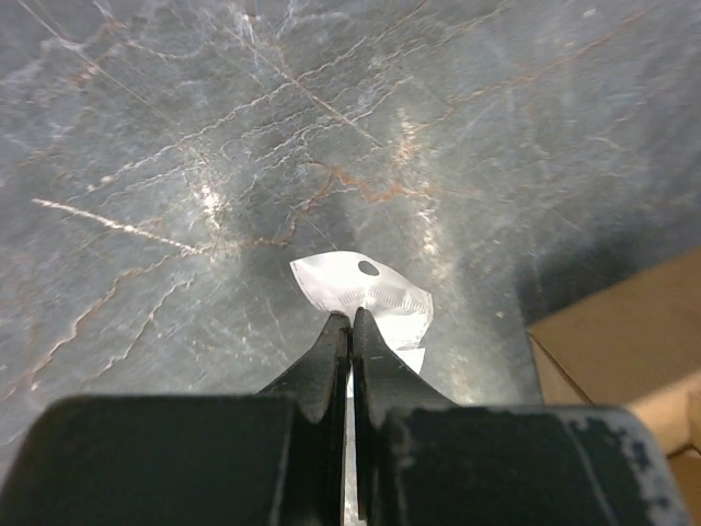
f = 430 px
The spot at pixel (308, 226) is at a depth of 18.1 centimetres.
Of the spot at pixel (425, 391) and the spot at pixel (62, 217), the shallower in depth is the spot at pixel (425, 391).
From the viewpoint of this photo, the spot at pixel (490, 197) is 19.0 centimetres away.
Measured from the camera, the farther of the spot at pixel (219, 331) and the spot at pixel (210, 147) is the spot at pixel (219, 331).
The distance from the camera to the spot at pixel (176, 140) is 16.0 centimetres.
Measured in 3D, the distance from the spot at pixel (308, 226) to the spot at pixel (425, 391) is 11.4 centimetres.
